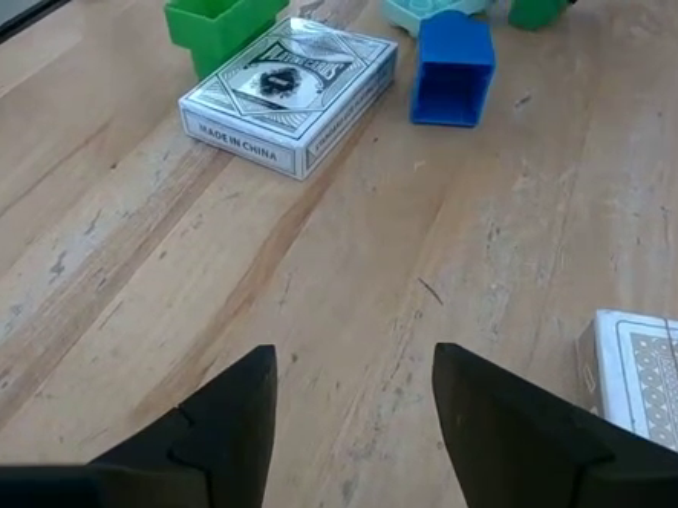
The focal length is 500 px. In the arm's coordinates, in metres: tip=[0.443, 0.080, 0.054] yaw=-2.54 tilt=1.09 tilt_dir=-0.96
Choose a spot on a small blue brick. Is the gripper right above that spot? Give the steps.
Small blue brick: pixel (458, 58)
Spot straight below the gripper: (345, 445)
Error right in the picture ≈ 0.053 m
Error up in the picture ≈ 0.148 m
Picture right, in the arm's axes = (cos(yaw), sin(yaw)) = (cos(-2.54), sin(-2.54)) = (-0.824, -0.566)
Picture up, in the arm's axes = (-sin(yaw), cos(yaw)) = (0.566, -0.824)
Move = error right × picture right + error up × picture up = 0.053 × (-0.824, -0.566) + 0.148 × (0.566, -0.824) = (0.040, -0.152) m
Target = tip + move = (0.443, 0.080) + (0.040, -0.152) = (0.483, -0.072) m
Length of the move = √(0.040² + (-0.152)²) = 0.157 m
Lined up (within 0.02 m)? 0.157 ≥ 0.02, so no
